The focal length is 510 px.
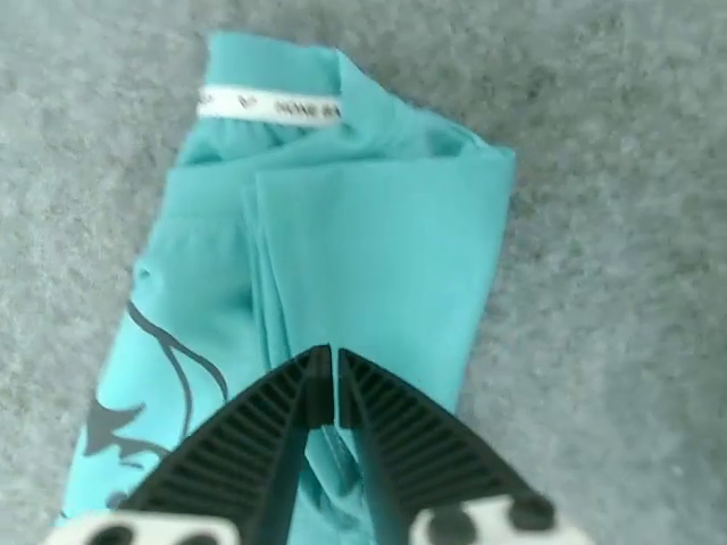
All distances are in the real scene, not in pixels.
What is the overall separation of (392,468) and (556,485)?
0.118m

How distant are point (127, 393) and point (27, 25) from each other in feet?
0.528

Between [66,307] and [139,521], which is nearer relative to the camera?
[139,521]

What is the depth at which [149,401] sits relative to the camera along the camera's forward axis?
0.183m

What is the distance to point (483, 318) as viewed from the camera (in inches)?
7.28

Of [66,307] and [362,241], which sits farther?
[66,307]

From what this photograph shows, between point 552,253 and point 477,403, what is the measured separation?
0.060m

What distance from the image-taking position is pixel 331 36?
0.192 metres

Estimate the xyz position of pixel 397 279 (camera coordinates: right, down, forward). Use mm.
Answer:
(11, 2, 155)

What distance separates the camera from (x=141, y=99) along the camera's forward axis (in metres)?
0.206

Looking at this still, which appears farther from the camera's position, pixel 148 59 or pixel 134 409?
pixel 148 59

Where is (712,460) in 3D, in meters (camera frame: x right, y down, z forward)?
(0.119, 0.063, 0.173)

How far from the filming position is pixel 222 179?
171 mm

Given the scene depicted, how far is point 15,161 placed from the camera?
217mm

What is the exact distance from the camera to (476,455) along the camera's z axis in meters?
0.091

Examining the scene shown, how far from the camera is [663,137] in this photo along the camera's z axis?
0.567 feet

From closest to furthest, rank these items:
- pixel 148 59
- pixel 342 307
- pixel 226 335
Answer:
pixel 342 307 < pixel 226 335 < pixel 148 59

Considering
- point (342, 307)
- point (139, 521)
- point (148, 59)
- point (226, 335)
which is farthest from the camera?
point (148, 59)

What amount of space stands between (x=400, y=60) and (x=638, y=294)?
118 mm

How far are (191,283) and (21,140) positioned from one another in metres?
0.113

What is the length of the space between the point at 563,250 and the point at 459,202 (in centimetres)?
5.0

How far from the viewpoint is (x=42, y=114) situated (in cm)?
21.4

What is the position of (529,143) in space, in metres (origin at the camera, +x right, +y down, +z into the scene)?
(0.059, -0.046, 0.180)
